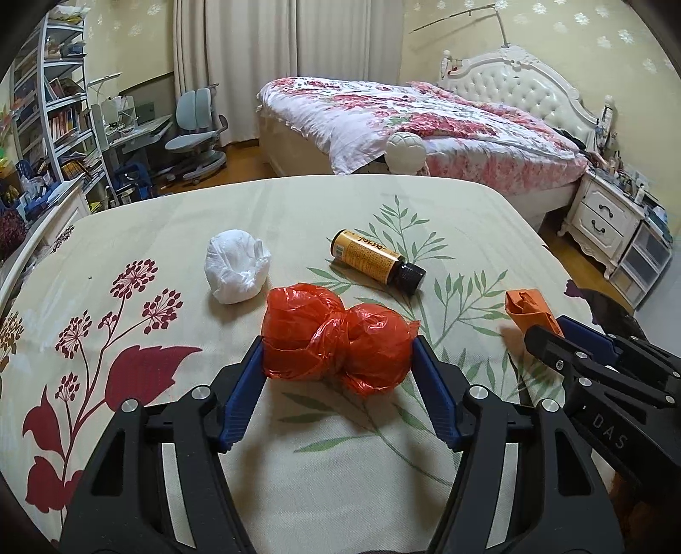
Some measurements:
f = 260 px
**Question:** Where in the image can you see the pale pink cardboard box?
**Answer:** No pale pink cardboard box in this image

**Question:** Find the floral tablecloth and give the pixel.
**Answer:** (298, 205)

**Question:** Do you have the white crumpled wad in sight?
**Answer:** Yes

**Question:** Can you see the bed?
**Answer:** Yes

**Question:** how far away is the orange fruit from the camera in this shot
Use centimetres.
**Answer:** Orange fruit not visible

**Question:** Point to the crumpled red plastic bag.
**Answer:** (336, 341)

